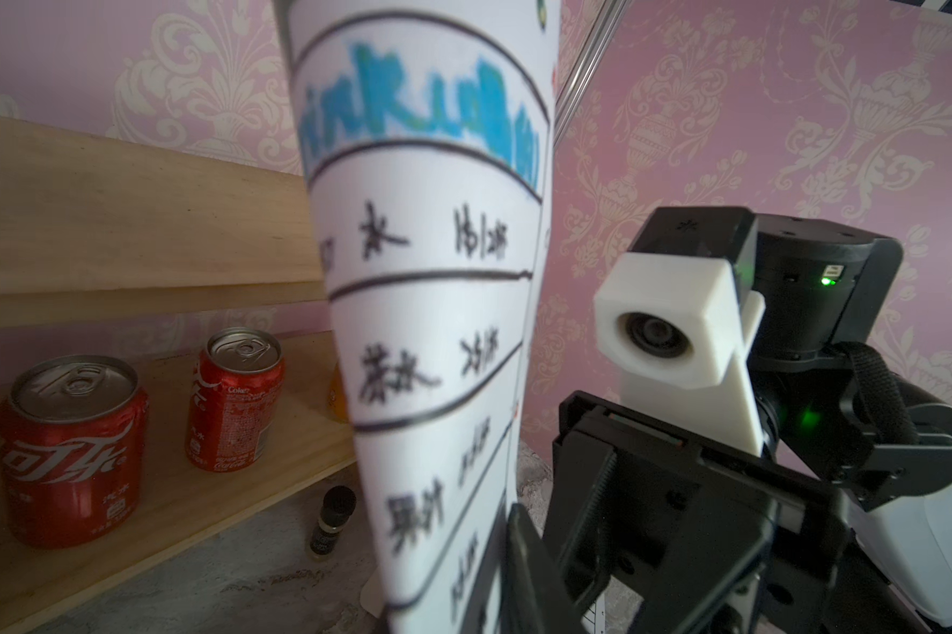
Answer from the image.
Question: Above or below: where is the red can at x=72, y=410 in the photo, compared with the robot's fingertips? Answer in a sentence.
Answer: The red can at x=72, y=410 appears above the robot's fingertips in the photo.

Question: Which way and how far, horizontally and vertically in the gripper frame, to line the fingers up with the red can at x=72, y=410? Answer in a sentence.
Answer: It's 23.5 cm to the left and 5.1 cm down.

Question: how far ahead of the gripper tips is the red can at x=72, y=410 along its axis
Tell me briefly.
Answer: Roughly 10.1 cm ahead of the tips.

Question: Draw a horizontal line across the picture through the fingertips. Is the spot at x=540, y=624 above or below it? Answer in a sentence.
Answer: In the picture, the spot at x=540, y=624 is below the fingertips.

